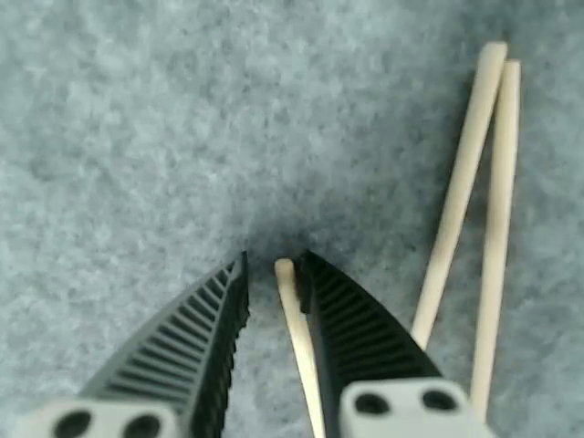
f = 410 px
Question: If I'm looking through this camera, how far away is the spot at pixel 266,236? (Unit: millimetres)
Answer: Depth: 116 millimetres.

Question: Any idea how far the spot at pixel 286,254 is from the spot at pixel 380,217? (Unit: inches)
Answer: Just about 1.1 inches.

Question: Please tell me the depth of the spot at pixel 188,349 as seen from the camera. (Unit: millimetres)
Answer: 90 millimetres from the camera.

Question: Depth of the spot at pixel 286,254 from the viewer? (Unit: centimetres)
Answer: It's 11.9 centimetres away.

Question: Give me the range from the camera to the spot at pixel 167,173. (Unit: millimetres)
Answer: Close to 107 millimetres.

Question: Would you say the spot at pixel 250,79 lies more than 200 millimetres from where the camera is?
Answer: no

